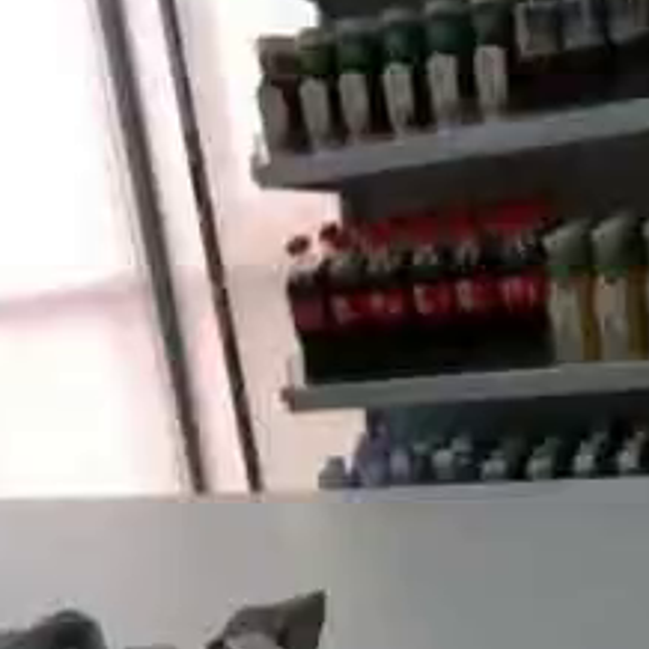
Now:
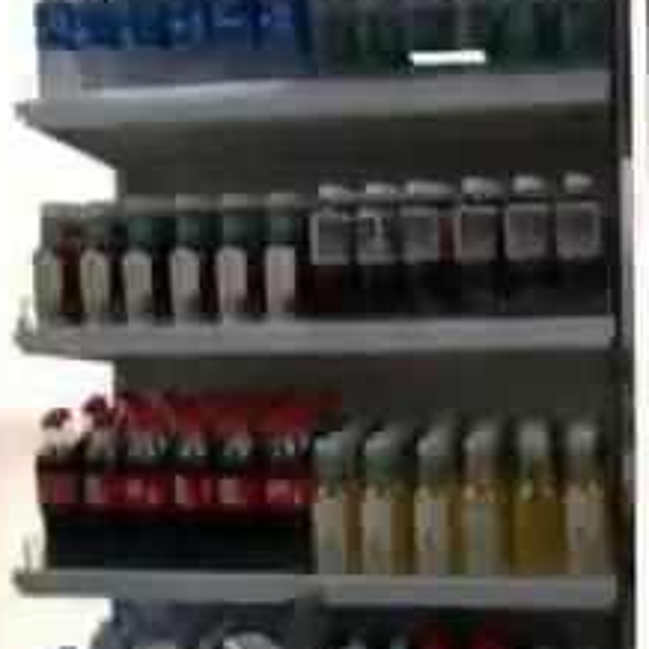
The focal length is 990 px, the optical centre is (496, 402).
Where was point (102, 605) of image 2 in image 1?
[359, 417]
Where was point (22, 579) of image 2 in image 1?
[288, 396]
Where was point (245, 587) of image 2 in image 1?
[490, 386]
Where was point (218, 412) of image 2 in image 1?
[446, 222]
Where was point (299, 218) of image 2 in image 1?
[501, 13]
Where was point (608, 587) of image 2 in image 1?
out of view
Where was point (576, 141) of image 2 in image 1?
out of view
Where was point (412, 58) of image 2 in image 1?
out of view
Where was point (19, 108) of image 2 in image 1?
out of view
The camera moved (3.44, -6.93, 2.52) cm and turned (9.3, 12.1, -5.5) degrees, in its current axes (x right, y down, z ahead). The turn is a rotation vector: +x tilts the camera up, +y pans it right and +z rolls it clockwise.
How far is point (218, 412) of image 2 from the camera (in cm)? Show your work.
Match in image 1: (446, 222)
Lens distortion: small
Corrected for the turn = (446, 222) rotated by (-9.3, -12.1, 5.5) degrees = (244, 368)
Shift in y = 368 − 412 = -44 px
Pixels from centre = 368 − 402 = -34 px
Depth = (focal length × move down − pixels from centre × move ahead) ÷ shift = (990 × (-6.93) − (-34) × 2.52) ÷ (-44) = (-6860.7 − (-85.68)) ÷ (-44) = -6775.02 ÷ (-44) = 154.0 cm
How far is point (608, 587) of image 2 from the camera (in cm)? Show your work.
Match in image 1: out of view, so can't triangulate
Estimated depth ≈ 134.2 cm
